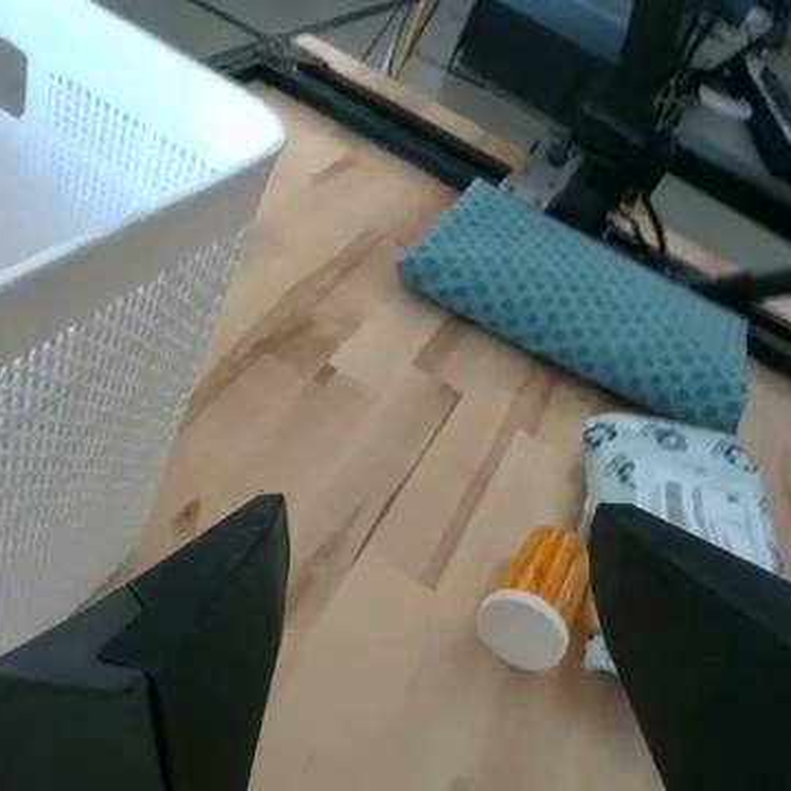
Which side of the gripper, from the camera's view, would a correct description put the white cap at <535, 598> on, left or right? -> right
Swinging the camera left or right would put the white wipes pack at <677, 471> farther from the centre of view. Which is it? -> left
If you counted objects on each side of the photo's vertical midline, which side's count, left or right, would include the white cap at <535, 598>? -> right
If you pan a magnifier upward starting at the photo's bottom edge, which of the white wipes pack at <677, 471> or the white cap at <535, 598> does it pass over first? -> the white cap
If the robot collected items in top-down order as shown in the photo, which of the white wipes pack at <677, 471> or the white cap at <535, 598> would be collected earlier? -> the white wipes pack
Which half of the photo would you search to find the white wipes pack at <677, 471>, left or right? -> right
